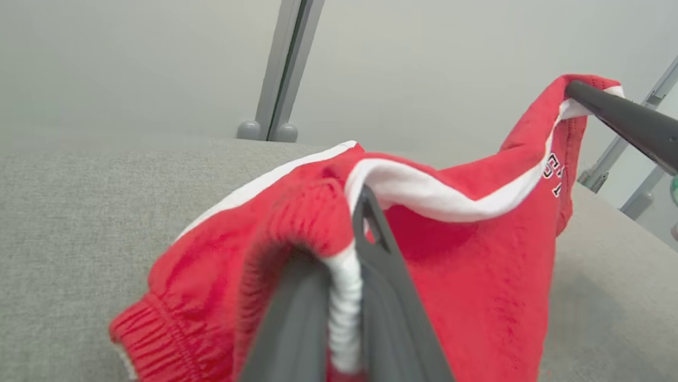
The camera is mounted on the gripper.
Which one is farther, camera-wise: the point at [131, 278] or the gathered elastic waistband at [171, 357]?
the point at [131, 278]
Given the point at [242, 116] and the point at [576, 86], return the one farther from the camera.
the point at [242, 116]
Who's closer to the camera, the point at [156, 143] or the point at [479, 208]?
the point at [479, 208]
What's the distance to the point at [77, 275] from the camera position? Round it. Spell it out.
eighteen centimetres
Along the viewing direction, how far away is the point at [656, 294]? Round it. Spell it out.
thirty-six centimetres
